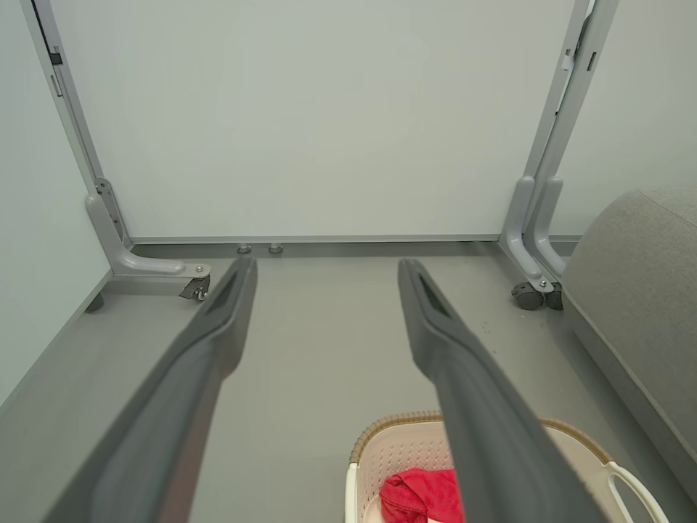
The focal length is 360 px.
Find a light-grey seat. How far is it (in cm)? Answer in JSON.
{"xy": [676, 327], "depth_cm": 44.2}
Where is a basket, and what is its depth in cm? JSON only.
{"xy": [401, 444], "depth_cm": 45.2}
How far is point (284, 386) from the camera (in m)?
0.640
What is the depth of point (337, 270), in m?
0.910
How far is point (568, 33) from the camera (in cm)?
65.6
